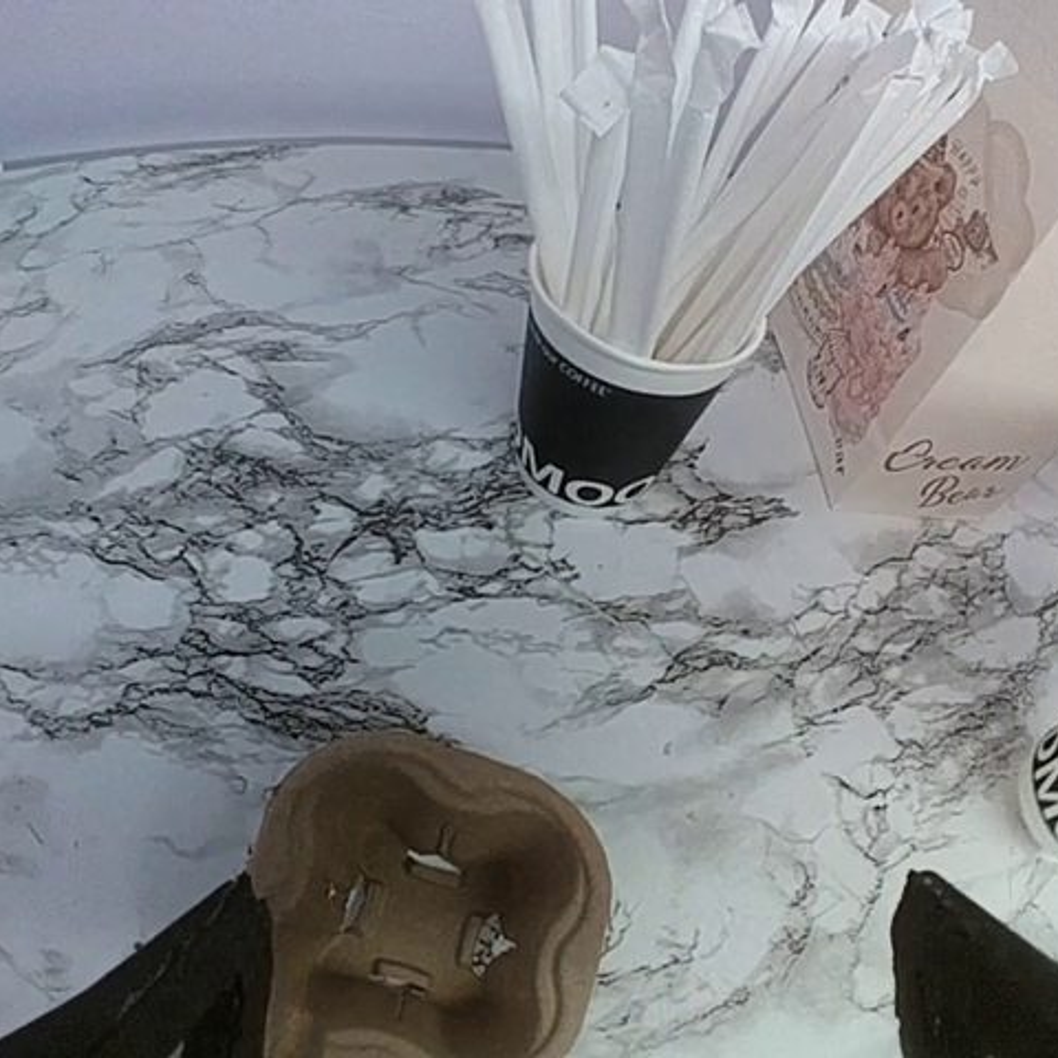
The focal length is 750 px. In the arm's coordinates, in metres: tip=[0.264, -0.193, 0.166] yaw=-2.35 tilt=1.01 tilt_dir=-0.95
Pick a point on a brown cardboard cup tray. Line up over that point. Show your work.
Brown cardboard cup tray: pixel (433, 904)
Going straight down, the gripper lands at: (467, 947)
Gap right in the image ≈ -0.011 m
Gap up in the image ≈ 0.014 m
Image right, in the arm's axes = (cos(yaw), sin(yaw)) = (cos(-2.35), sin(-2.35)) = (-0.703, -0.711)
Image up, in the arm's axes = (-sin(yaw), cos(yaw)) = (0.711, -0.703)
Move = gap right × image right + gap up × image up = -0.011 × (-0.703, -0.711) + 0.014 × (0.711, -0.703) = (0.018, -0.002) m
New position = tip + move = (0.264, -0.193) + (0.018, -0.002) = (0.282, -0.195) m
Distance to move = √(0.018² + (-0.002)²) = 0.018 m
Lined up before the move (within 0.02 m)? 0.018 < 0.02, so yes
